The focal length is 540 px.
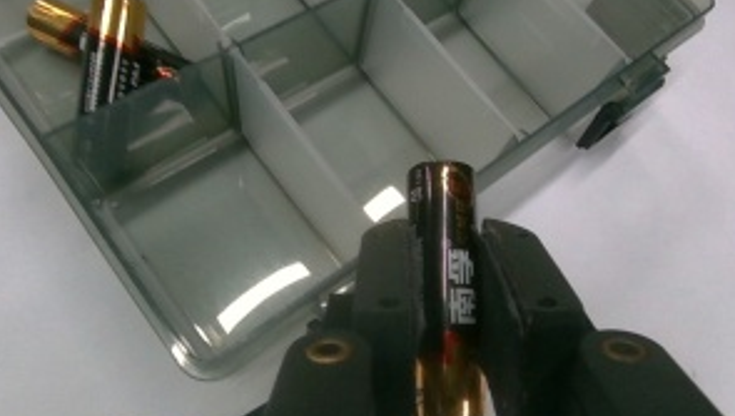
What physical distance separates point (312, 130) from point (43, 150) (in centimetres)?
8.0

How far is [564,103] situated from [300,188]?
0.328 ft

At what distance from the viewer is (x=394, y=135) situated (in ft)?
0.61

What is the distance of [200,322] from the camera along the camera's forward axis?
0.15m

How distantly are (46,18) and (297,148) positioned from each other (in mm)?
89

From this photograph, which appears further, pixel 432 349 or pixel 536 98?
pixel 536 98

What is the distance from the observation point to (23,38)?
17.5 cm

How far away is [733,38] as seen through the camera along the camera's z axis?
0.24 meters

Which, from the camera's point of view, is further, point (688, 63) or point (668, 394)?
point (688, 63)

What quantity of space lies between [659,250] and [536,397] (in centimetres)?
14.2

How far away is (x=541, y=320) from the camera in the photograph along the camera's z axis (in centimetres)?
7.2

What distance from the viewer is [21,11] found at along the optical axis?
0.18 metres

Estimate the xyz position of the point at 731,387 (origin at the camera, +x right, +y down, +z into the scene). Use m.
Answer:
(0.124, 0.061, 0.175)

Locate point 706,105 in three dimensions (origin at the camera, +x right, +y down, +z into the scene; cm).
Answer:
(14.1, -4.3, 21.9)

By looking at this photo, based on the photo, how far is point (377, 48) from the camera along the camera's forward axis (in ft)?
0.57

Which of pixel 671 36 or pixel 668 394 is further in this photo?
pixel 671 36

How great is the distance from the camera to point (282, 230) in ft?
0.55

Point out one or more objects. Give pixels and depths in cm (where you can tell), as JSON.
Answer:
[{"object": "smoky transparent plastic compartment box", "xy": [277, 195]}, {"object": "black-and-copper cylindrical battery", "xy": [449, 295], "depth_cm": 9.7}]
